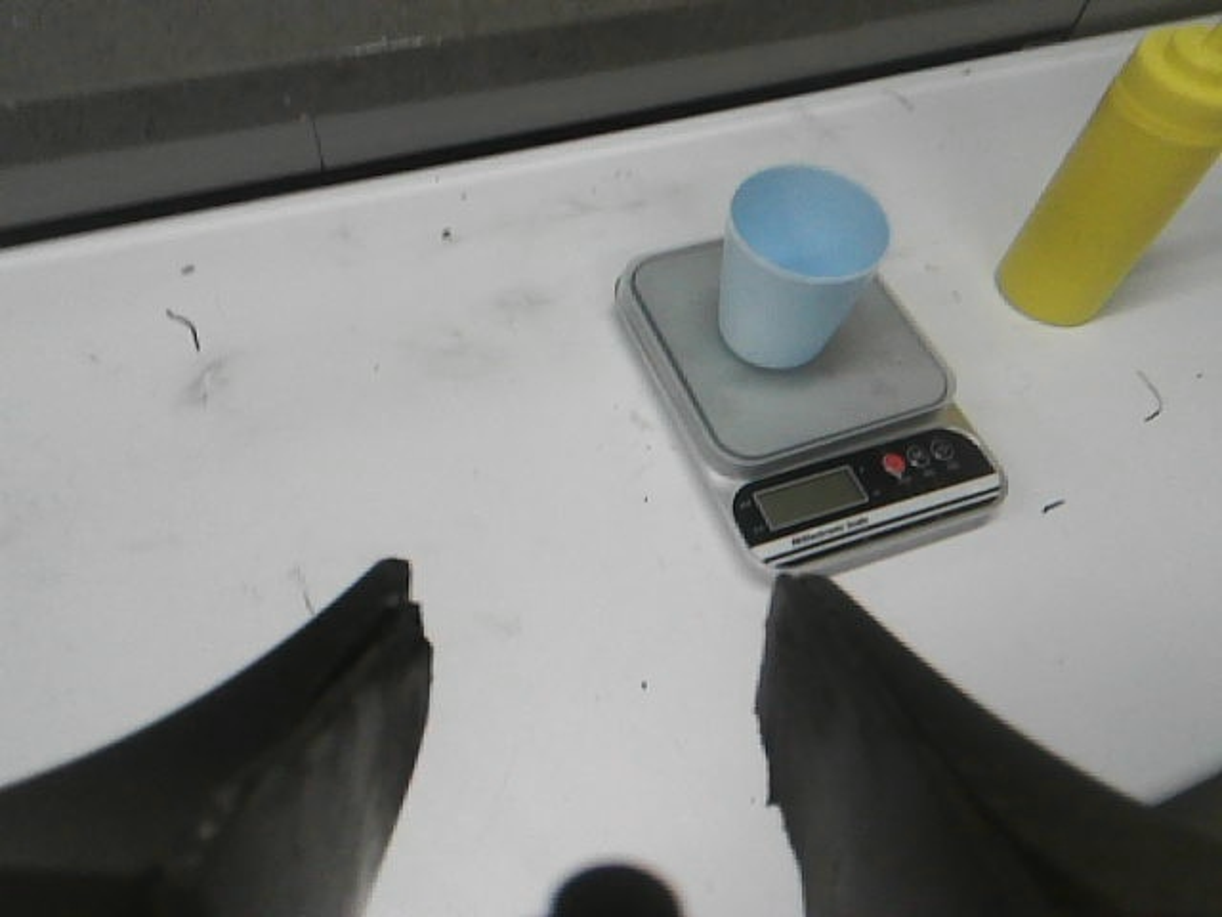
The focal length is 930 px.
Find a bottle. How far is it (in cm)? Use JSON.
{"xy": [1148, 144], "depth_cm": 45.7}
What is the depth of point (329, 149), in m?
0.57
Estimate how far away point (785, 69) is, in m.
0.66
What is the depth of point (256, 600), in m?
0.42
